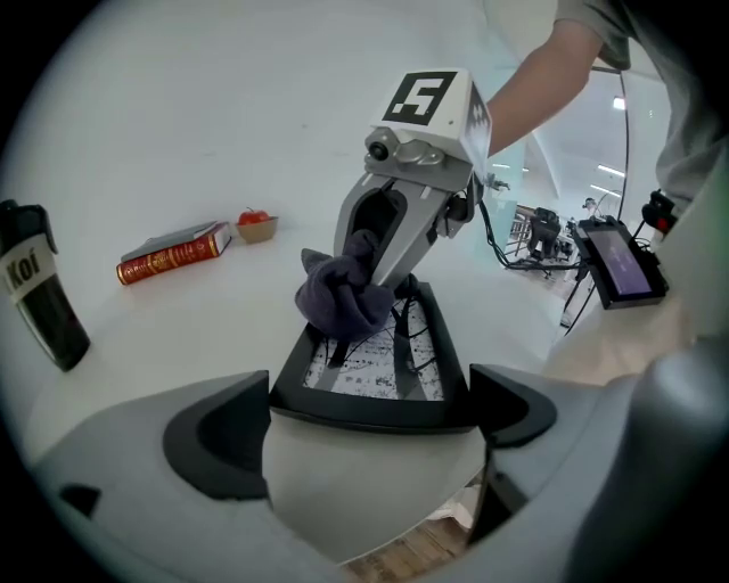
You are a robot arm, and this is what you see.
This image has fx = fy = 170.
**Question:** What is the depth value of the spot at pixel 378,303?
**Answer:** Approx. 4.8 inches

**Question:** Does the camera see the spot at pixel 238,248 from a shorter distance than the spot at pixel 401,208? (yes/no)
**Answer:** No

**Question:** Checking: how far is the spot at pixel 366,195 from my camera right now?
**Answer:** Approx. 6.1 inches

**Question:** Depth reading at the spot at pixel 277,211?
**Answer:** Approx. 17.9 inches

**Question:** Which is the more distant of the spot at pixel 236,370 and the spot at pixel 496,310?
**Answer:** The spot at pixel 496,310

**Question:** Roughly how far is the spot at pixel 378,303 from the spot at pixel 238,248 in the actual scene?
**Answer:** Approx. 15.6 inches

